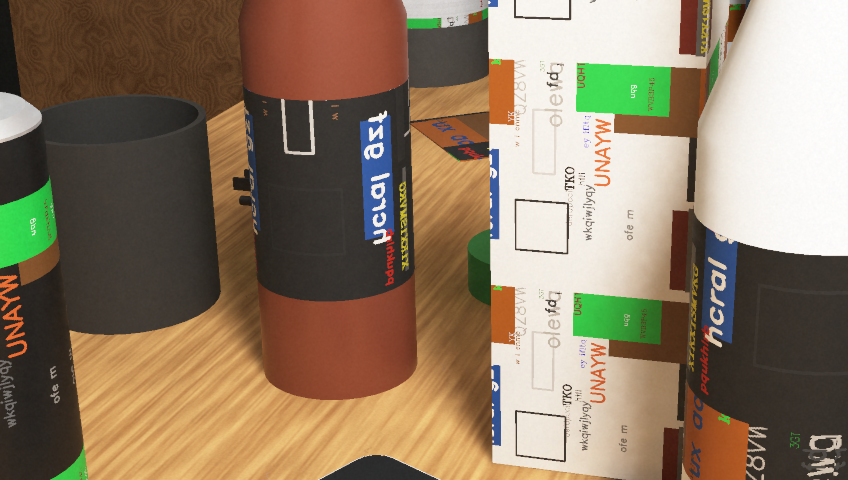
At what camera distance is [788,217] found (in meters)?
0.339

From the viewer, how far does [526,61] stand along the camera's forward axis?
423 mm

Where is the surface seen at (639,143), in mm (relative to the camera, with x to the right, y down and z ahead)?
(65, -29, 422)

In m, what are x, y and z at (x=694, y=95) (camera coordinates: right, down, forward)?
(0.079, -0.042, 0.412)

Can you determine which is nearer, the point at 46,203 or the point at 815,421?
the point at 815,421

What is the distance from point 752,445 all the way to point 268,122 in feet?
0.694

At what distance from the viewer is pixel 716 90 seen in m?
0.356

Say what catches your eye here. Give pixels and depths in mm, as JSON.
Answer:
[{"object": "card", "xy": [459, 134], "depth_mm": 834}]

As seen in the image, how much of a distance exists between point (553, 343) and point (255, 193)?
5.05 inches

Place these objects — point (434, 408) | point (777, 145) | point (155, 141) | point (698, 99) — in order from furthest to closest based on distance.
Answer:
point (155, 141), point (434, 408), point (698, 99), point (777, 145)

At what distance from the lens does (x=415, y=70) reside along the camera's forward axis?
0.935 meters

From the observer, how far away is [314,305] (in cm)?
51.1

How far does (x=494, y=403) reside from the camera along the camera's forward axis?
468 mm

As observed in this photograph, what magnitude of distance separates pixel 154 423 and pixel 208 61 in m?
1.392

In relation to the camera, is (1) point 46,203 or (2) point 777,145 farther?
(1) point 46,203

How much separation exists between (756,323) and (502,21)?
4.94 inches

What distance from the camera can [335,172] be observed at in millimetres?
492

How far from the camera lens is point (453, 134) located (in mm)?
834
